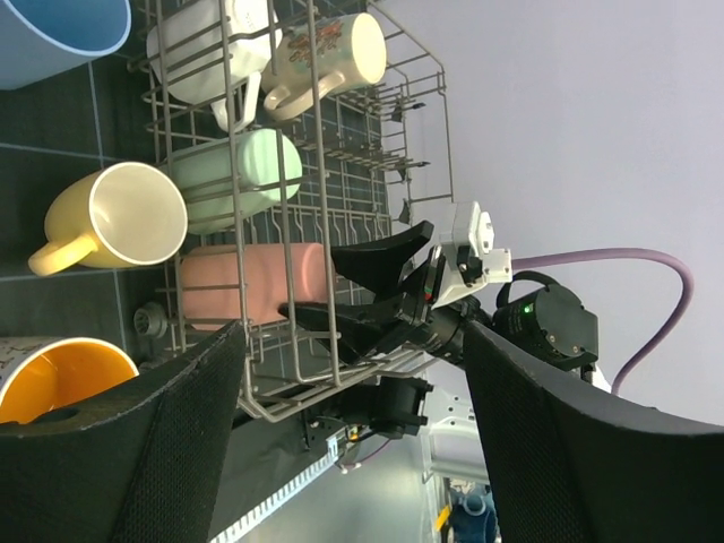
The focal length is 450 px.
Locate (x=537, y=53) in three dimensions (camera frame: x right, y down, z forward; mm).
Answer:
(310, -391, 780)

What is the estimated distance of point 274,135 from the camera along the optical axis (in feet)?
1.211

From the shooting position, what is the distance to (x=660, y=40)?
686 millimetres

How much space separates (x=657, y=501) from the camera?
0.188 feet

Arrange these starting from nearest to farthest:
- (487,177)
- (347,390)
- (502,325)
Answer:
(502,325)
(347,390)
(487,177)

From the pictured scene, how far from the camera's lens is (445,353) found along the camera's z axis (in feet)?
1.239

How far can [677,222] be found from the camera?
695 mm

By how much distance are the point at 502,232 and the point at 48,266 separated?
728 mm

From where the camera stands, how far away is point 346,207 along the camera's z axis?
753 millimetres

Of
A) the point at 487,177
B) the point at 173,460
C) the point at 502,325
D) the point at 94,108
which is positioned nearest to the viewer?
the point at 173,460

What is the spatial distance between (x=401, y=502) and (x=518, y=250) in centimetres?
53.0

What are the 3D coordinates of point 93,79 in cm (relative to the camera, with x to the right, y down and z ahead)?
(-25.7, -18.5, 41.8)

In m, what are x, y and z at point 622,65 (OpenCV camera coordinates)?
(0.423, -0.340, 0.715)

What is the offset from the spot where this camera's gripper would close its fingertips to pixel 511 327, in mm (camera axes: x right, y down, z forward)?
(117, 23, 189)

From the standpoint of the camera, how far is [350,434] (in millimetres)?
719

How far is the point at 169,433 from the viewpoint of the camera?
0.287 feet

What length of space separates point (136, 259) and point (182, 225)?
0.047 m

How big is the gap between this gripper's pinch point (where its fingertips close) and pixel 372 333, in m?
0.206

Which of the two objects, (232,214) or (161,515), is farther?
(232,214)

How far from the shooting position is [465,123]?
860 millimetres

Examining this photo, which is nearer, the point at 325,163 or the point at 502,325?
the point at 502,325

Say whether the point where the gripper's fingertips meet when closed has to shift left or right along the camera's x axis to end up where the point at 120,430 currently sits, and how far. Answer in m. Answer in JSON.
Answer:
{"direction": "left", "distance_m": 0.035}

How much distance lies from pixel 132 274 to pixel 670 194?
2.530 ft

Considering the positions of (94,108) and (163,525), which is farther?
(94,108)

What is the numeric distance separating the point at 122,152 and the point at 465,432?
547 mm

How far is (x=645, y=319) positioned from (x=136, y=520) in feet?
2.688

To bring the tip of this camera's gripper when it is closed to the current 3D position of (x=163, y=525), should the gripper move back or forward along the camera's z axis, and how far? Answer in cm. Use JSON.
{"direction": "back", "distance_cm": 6.4}
